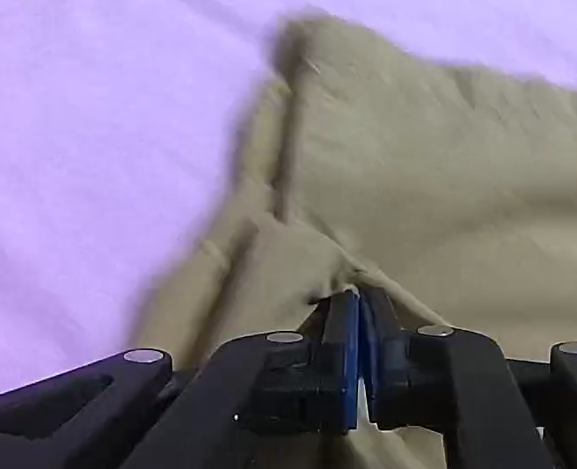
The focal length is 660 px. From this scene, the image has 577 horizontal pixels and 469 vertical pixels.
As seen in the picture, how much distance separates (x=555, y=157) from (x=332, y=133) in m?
0.076

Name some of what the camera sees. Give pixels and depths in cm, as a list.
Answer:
- khaki garment (554,198): 19.4 cm
- lilac towel (69,75): 19.6 cm

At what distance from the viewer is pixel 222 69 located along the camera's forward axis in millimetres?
213

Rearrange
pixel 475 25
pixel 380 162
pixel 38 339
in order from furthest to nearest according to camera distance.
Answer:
pixel 475 25
pixel 380 162
pixel 38 339

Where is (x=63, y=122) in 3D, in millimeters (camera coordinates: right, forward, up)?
(-67, 186, 32)

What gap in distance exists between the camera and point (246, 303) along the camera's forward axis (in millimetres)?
155

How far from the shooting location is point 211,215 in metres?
0.182

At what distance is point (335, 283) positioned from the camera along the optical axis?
165mm

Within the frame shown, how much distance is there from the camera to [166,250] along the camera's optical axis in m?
0.173

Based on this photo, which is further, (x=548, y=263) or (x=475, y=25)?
(x=475, y=25)

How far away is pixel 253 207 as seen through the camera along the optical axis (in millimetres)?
179

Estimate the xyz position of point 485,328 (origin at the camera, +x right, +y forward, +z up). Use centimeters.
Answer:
(5.2, 17.0, -2.6)

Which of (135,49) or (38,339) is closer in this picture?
(38,339)

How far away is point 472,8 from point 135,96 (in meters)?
0.157

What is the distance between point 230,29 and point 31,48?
0.071 m

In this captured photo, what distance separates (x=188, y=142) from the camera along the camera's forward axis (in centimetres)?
19.4

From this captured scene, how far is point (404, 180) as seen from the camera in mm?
186
